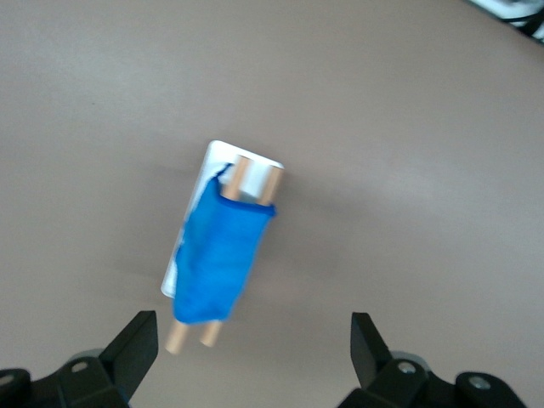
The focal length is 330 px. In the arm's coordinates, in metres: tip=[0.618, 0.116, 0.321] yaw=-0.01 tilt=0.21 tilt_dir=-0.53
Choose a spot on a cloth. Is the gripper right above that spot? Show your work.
Cloth: pixel (223, 229)
Spot straight below the gripper: (232, 232)
Offset right in the picture ≈ -0.009 m
Offset up in the picture ≈ 0.004 m
Picture right, in the arm's axes = (cos(yaw), sin(yaw)) = (cos(-0.01), sin(-0.01)) = (1.000, -0.010)
Picture up, in the arm's axes = (-sin(yaw), cos(yaw)) = (0.010, 1.000)
Move = offset right × picture right + offset up × picture up = -0.009 × (1.000, -0.010) + 0.004 × (0.010, 1.000) = (-0.009, 0.004) m
Goal = tip + move = (0.618, 0.116) + (-0.009, 0.004) = (0.609, 0.120) m
Distance to move = √((-0.009)² + 0.004²) = 0.010 m
Lined up (within 0.02 m)? 0.010 < 0.02, so yes
